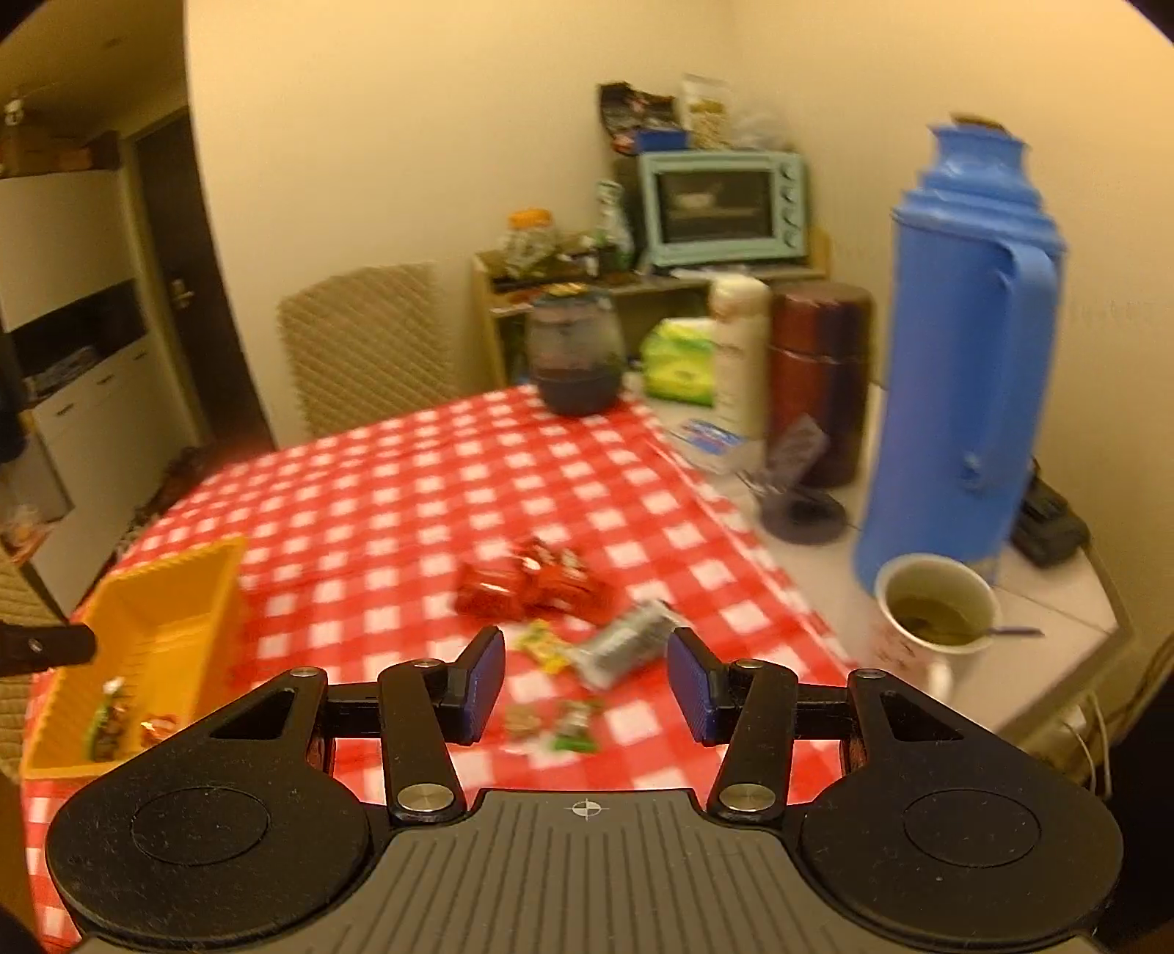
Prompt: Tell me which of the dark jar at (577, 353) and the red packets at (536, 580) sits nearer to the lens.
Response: Looks like the red packets.

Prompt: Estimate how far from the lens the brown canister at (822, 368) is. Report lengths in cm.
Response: Looks like 46.8 cm.

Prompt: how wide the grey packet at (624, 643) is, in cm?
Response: Around 4.0 cm, I'd say.

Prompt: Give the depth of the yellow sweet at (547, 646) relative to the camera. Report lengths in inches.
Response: It's 15.4 in away.

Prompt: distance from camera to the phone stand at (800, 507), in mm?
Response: Roughly 502 mm from the viewpoint.

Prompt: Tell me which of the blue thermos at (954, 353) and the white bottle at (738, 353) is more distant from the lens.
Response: The white bottle is further away.

